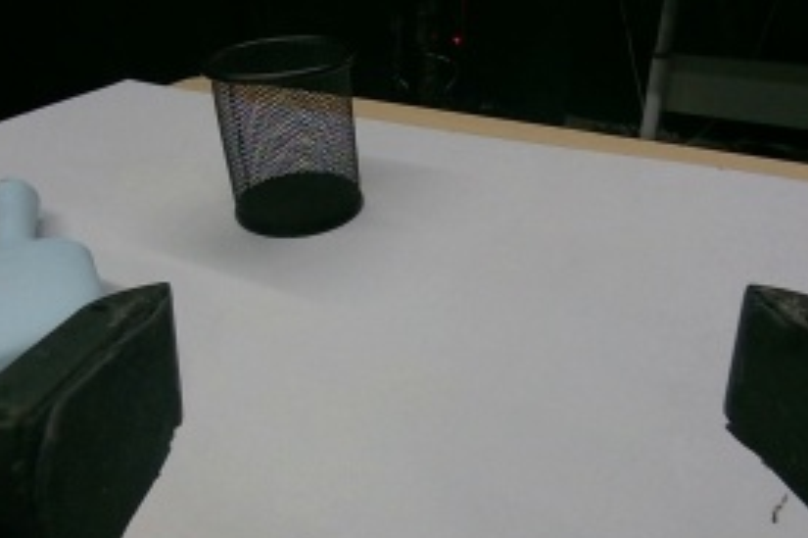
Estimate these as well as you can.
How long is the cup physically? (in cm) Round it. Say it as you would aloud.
Thirteen centimetres
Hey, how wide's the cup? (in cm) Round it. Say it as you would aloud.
Seven centimetres
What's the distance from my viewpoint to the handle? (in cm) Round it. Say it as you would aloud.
Thirty-eight centimetres
